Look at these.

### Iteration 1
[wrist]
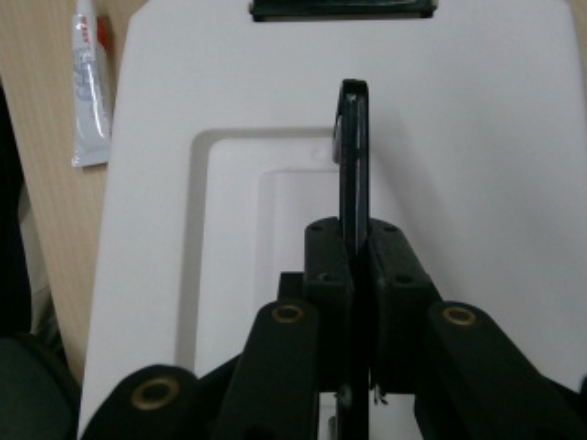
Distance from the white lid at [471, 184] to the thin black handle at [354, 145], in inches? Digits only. 2.3

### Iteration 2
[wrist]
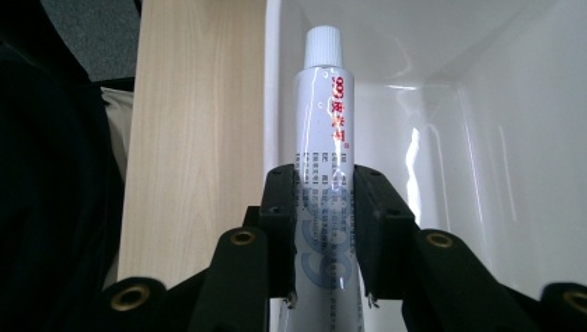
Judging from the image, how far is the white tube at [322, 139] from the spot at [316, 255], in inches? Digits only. 1.3
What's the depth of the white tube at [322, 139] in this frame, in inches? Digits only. 3.4
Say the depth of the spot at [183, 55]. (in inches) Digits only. 12.0
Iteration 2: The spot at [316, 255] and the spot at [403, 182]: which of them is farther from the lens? spot at [403, 182]
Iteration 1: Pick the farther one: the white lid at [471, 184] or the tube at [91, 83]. tube
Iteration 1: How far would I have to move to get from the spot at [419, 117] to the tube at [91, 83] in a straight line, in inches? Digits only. 10.2
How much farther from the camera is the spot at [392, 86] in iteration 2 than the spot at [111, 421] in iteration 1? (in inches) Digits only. 9.5
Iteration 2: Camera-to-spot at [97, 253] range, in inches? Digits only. 12.3
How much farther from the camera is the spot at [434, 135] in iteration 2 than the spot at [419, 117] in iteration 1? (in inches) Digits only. 5.7
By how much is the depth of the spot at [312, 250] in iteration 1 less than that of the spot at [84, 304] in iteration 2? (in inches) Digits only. 8.6
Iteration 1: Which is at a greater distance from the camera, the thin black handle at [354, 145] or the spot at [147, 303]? spot at [147, 303]
